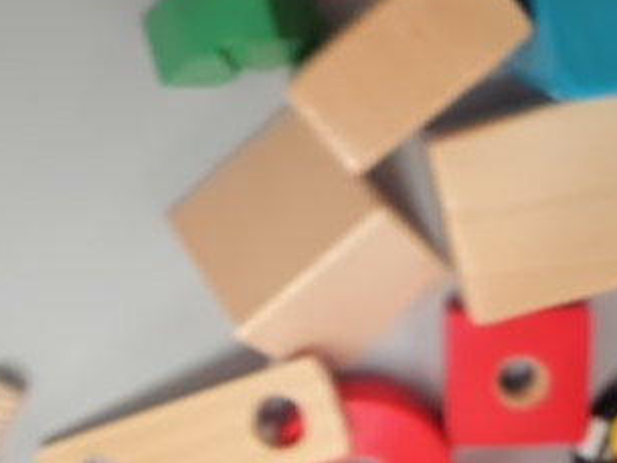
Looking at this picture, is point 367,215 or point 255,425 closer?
point 367,215

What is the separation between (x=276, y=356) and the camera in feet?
0.789

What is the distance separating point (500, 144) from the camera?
0.225m

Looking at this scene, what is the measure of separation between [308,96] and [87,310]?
3.62 inches

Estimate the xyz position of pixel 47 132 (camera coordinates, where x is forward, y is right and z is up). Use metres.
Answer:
(0.246, -0.062, 0.023)

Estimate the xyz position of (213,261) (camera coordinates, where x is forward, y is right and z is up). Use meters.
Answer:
(0.236, -0.022, -0.007)

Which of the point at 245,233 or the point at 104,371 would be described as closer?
the point at 245,233

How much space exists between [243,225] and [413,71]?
0.059m

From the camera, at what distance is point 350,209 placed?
224 millimetres

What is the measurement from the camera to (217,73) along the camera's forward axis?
228mm

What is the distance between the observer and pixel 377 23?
195 mm

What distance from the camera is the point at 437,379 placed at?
258 millimetres

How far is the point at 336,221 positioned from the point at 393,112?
0.034m

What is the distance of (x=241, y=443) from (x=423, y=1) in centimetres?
11.2

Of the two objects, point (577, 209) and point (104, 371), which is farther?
point (104, 371)

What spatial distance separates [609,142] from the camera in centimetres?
22.4

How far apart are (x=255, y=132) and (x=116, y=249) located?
0.045 m

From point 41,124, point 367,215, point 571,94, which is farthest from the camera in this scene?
point 41,124

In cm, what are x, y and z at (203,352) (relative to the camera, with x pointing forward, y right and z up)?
(25.8, -2.7, -3.1)

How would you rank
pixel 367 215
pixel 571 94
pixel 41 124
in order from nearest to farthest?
pixel 571 94 < pixel 367 215 < pixel 41 124

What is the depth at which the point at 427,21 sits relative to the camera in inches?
7.68

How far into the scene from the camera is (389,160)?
9.72 inches

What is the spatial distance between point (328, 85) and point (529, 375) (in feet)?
0.334
